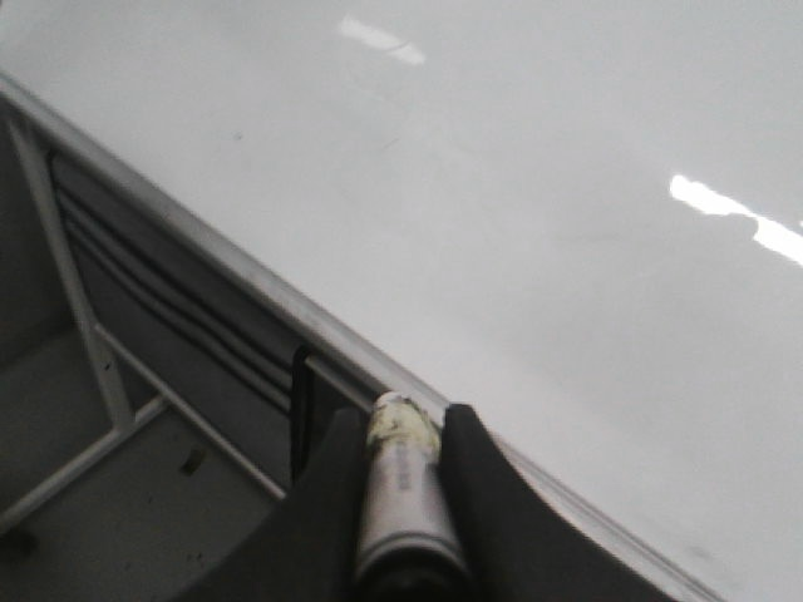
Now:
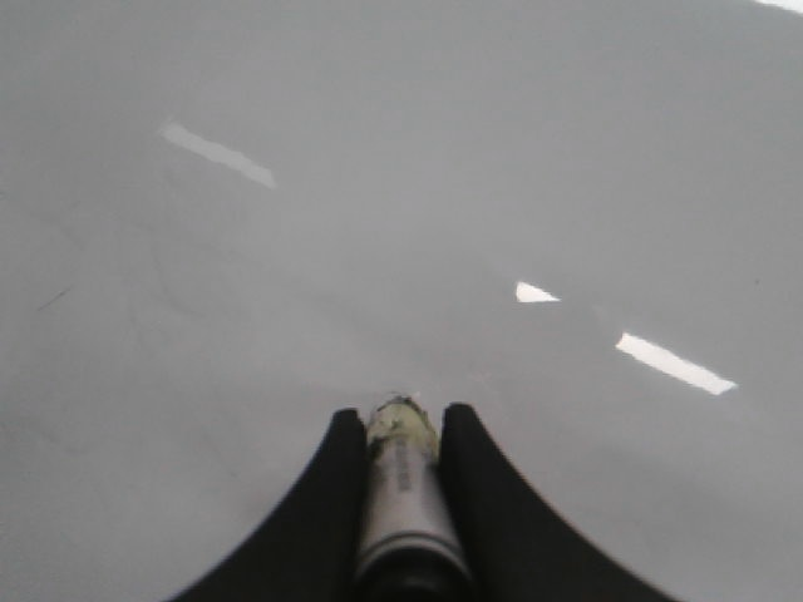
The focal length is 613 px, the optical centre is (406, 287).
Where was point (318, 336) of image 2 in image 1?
[540, 164]
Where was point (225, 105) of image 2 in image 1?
[487, 22]
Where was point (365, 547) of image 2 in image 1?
on the gripper
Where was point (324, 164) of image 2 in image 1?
[549, 58]
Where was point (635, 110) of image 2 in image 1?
[753, 19]
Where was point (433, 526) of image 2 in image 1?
moved
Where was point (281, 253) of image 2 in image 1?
[519, 114]
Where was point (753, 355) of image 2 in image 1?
out of view
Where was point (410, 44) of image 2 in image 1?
out of view
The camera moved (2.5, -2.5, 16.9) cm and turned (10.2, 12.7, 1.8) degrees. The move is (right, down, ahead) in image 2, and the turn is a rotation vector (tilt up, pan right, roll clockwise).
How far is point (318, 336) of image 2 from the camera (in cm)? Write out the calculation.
Same point in image 1: (540, 164)
Lens distortion: small
Without the rotation = (540, 164) rotated by (-10.2, -12.7, -1.8) degrees = (398, 275)
Parallax in x = 398 − 318 = 80 px
Pixels from centre = 398 − 406 = -8 px
Depth = (focal length × move right − pixels from centre × move ahead) / parallax = (613 × 2.5 − (-8) × 16.9) / 80 = (1532.5 − (-135.2)) / 80 = 1667.7 / 80 = 20.8 cm
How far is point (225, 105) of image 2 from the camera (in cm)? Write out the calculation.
Same point in image 1: (487, 22)
Lens distortion: small
Without the rotation = (487, 22) rotated by (-10.2, -12.7, -1.8) degrees = (343, 144)
Parallax in x = 343 − 225 = 118 px
Pixels from centre = 343 − 406 = -63 px
Depth = (focal length × move right − pixels from centre × move ahead) / parallax = (613 × 2.5 − (-63) × 16.9) / 118 = (1532.5 − (-1064.7)) / 118 = 2597.2 / 118 = 22.0 cm
